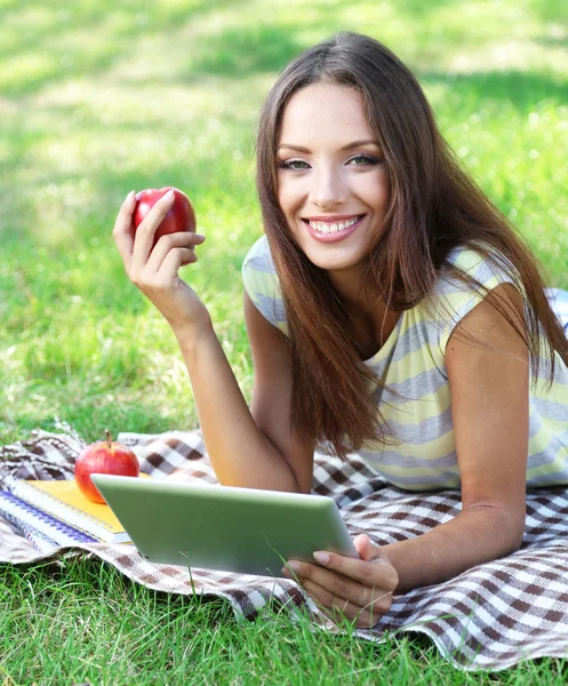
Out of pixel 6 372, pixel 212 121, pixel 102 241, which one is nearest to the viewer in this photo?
pixel 6 372

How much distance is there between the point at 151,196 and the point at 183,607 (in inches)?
41.9

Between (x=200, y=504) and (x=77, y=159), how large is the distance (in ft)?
19.7

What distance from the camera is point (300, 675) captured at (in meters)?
2.22

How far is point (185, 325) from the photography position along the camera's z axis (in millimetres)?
2939

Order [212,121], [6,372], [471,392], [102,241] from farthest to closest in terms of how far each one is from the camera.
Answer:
1. [212,121]
2. [102,241]
3. [6,372]
4. [471,392]

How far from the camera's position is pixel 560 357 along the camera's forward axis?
3.14 metres

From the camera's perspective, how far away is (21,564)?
111 inches

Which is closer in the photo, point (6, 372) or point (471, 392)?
point (471, 392)

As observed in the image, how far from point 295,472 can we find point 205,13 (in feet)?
34.1

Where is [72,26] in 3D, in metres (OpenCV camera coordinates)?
(-2.34, -3.49, 12.48)

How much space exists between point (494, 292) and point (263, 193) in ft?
2.03

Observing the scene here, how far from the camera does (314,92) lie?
8.79 feet

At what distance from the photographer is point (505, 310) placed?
272cm

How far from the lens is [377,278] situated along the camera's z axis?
2.71 metres

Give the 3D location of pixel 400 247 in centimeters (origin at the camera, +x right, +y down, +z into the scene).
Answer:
(27, -22, 263)

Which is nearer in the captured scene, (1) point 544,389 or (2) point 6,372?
(1) point 544,389

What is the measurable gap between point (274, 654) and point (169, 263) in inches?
41.1

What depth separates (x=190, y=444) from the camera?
375cm

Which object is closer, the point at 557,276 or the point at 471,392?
the point at 471,392

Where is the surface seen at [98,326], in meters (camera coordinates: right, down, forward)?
(-0.78, -0.07, 4.78)

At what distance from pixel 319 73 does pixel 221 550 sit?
1.14 metres

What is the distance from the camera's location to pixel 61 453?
12.0 feet
